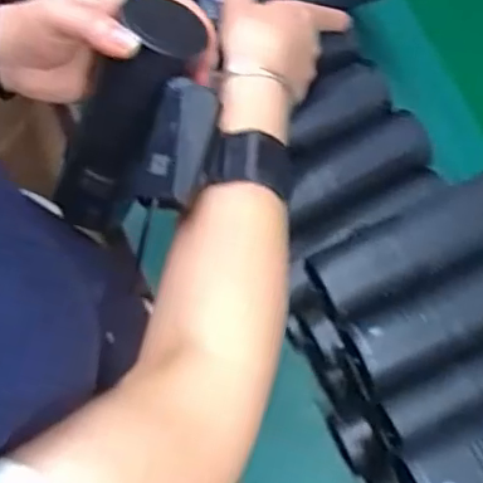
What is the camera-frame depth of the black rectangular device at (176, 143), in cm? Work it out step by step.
Opposite edges: (195, 83), (159, 206)
Actual size parallel to the image plane ≈ 7.1 cm
Size in the image = √((195 − 159)² + (206 − 83)²) = 128 px
Focal length ≈ 720 px
Depth = focal length × actual size / size in the image = 720 × 7.1 / 128 = 39.9 cm
